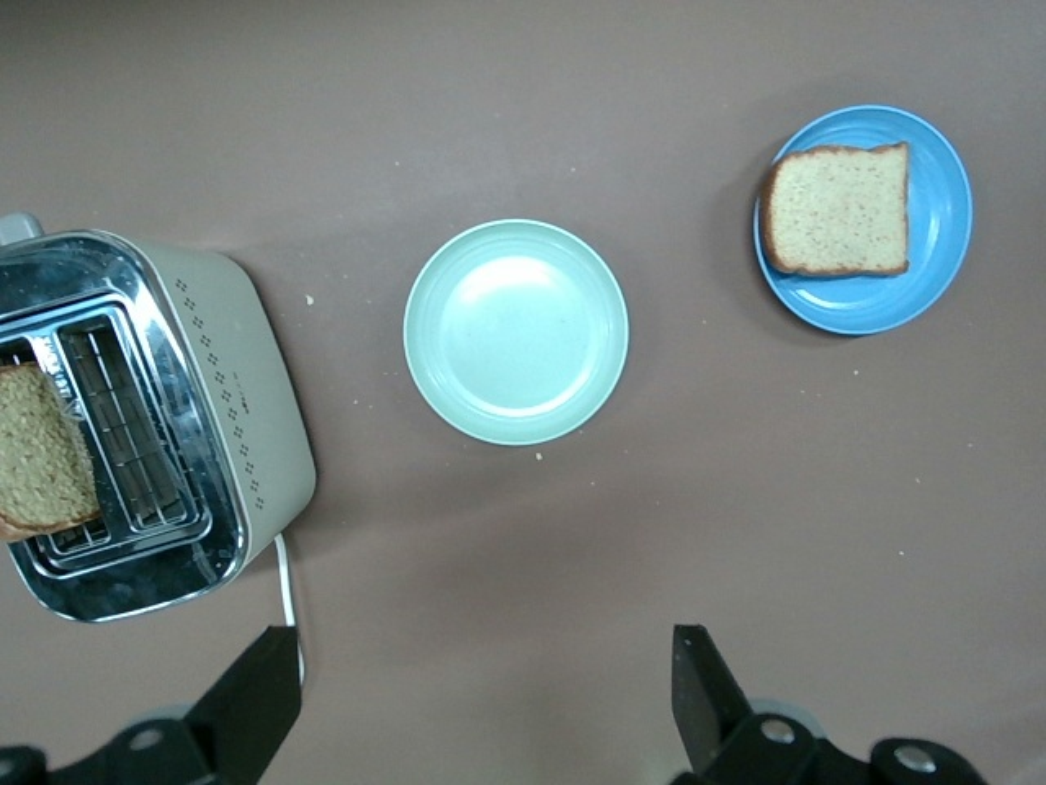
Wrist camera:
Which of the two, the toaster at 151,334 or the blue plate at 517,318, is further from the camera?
the blue plate
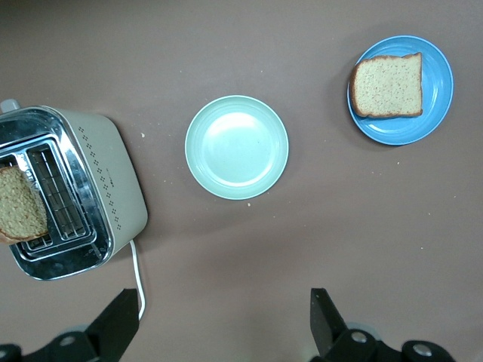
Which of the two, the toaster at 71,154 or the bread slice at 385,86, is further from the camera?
the bread slice
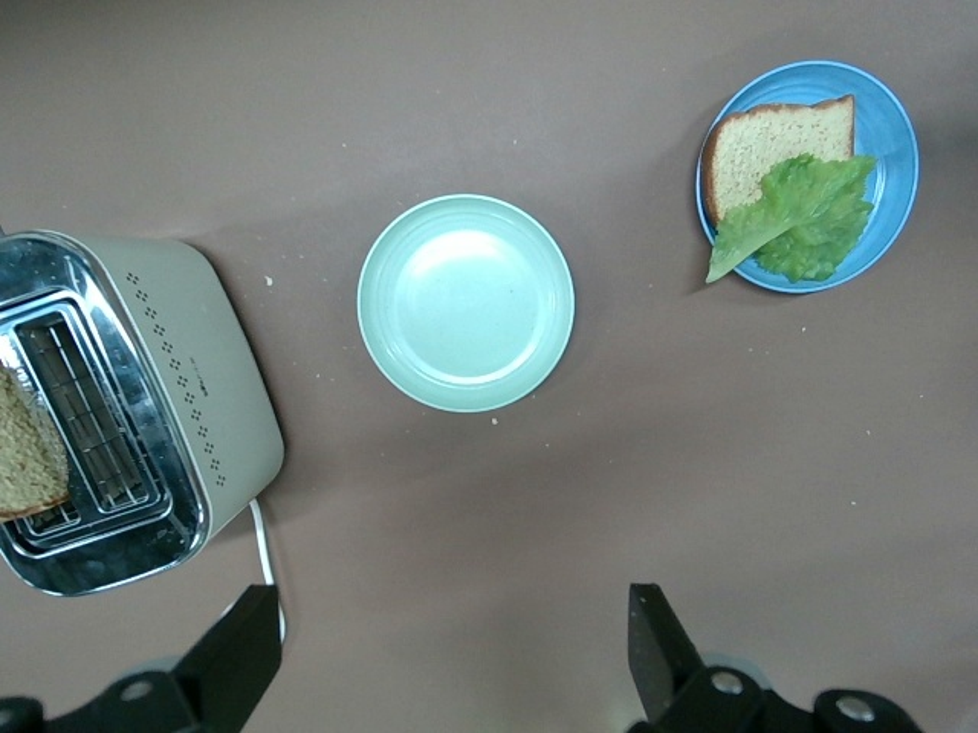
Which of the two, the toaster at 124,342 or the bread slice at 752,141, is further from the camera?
the bread slice
